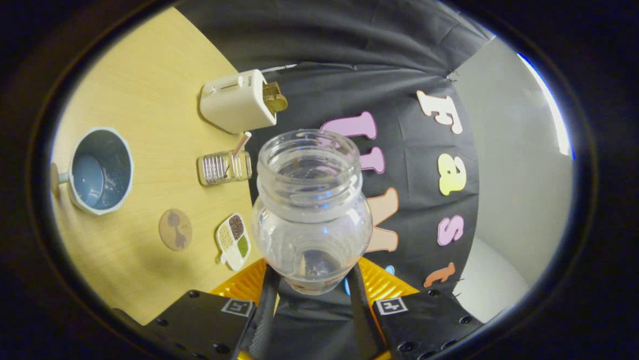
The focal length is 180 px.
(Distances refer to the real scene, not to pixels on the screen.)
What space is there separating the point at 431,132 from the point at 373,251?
2.562ft

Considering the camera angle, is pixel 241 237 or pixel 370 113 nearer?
pixel 241 237

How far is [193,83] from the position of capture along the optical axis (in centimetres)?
30.2

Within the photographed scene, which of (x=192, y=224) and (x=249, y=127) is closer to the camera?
(x=192, y=224)

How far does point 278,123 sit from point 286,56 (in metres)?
0.450

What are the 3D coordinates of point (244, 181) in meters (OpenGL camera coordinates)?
(-0.259, -0.004, -0.584)

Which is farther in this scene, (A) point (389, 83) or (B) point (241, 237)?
(A) point (389, 83)

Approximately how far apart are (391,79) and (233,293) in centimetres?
119.1

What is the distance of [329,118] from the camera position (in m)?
0.831

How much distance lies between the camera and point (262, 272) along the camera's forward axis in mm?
102

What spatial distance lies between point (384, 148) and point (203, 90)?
2.529 feet

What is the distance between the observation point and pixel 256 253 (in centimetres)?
52.2

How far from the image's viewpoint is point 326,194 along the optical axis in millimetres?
61

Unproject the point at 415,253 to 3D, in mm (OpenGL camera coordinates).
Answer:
(498, -430, -752)

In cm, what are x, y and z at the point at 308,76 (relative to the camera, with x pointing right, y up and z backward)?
(-6.0, 66.7, -84.1)

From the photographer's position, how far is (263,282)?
0.089m

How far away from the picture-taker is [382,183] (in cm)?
78.3

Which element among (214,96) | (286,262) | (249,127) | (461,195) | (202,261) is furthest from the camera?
(461,195)

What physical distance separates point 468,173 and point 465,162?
0.250 feet

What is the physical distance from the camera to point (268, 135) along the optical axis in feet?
2.657

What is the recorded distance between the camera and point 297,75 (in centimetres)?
84.2

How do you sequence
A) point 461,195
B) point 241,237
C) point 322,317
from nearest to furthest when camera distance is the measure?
point 241,237, point 322,317, point 461,195

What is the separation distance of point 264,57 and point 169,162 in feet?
2.753
